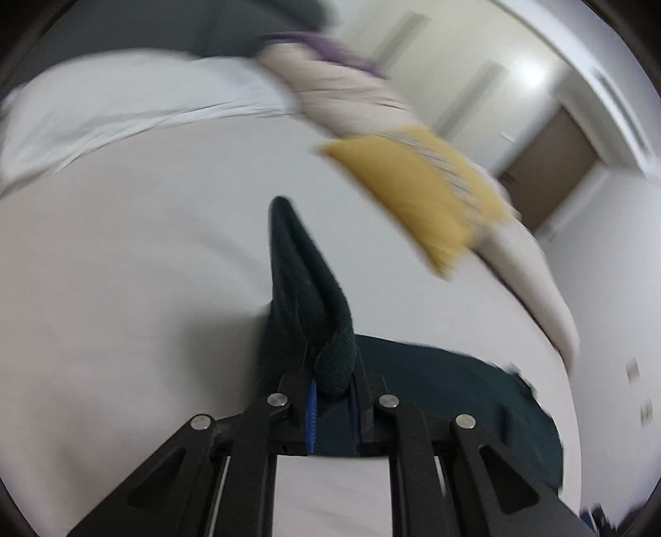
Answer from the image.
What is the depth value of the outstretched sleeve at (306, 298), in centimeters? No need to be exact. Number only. 12
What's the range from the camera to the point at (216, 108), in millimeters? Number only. 423
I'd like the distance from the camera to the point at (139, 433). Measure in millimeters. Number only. 104
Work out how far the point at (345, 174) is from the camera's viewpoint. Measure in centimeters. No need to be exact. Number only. 51
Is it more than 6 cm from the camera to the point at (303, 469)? Yes.
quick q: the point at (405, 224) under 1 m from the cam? Yes.
